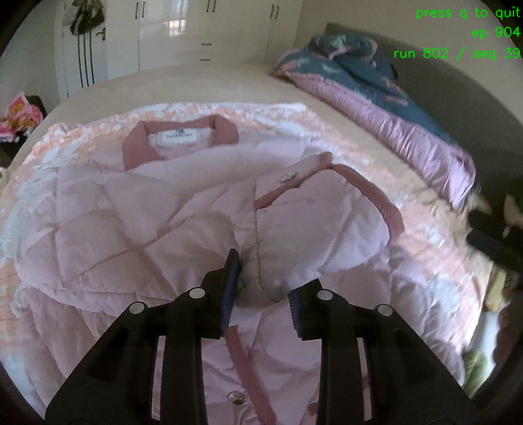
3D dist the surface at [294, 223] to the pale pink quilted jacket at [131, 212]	0.187 m
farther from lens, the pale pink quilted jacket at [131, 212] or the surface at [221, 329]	the pale pink quilted jacket at [131, 212]
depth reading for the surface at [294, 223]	0.108 m
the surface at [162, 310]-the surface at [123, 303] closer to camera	the surface at [162, 310]
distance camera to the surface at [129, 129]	0.395 m
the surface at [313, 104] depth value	0.752 m
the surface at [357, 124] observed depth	0.688 m
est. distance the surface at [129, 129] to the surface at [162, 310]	0.497 m
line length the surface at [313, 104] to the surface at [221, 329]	0.873 m
